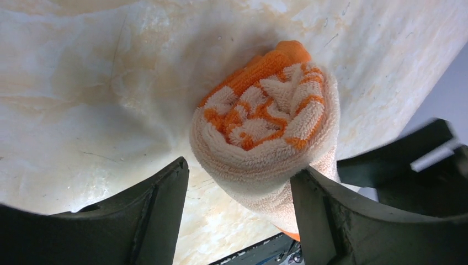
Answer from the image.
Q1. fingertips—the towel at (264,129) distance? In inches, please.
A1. 1.3 inches.

